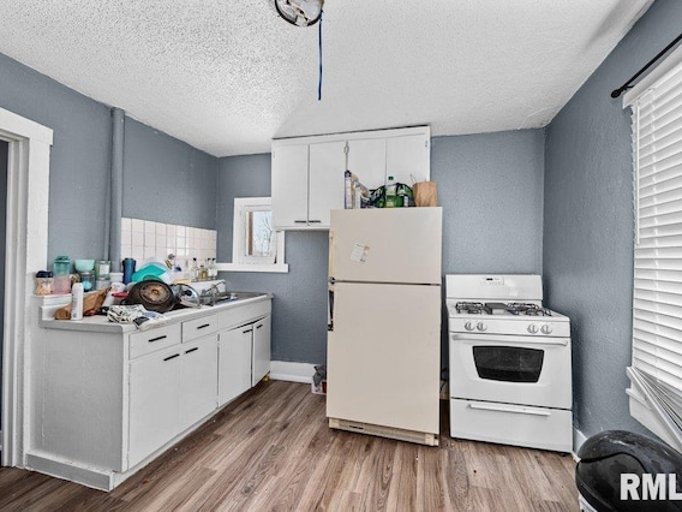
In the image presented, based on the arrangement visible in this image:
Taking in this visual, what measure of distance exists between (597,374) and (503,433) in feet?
2.24

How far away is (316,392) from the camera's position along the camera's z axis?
2.92m

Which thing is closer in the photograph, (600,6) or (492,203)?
(600,6)

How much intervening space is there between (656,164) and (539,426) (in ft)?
5.33

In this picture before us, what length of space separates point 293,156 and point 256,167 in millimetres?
638

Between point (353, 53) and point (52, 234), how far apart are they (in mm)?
2100

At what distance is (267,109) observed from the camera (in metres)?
2.36

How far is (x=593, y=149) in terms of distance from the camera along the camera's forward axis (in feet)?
5.92

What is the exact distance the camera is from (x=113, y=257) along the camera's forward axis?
2.29 metres

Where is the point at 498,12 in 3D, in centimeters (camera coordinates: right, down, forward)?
(71, -109, 138)

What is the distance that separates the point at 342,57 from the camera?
172 cm

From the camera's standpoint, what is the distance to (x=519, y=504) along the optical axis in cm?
158

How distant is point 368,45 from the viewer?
1614 millimetres

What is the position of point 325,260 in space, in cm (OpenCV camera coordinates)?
(-14, 4, 314)

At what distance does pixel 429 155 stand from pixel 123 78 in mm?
2180

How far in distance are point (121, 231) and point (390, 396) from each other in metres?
2.31

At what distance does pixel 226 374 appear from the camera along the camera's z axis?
252 cm

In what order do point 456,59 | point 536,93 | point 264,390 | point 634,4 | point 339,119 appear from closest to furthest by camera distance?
1. point 634,4
2. point 456,59
3. point 536,93
4. point 339,119
5. point 264,390

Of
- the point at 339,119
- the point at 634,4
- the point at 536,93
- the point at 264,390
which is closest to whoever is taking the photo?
the point at 634,4

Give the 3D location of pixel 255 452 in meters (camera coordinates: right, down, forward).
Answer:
(-0.55, 1.26, 2.04)

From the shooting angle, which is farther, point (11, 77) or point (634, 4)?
point (11, 77)

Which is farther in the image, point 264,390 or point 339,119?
point 264,390

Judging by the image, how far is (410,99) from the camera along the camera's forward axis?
2.17m
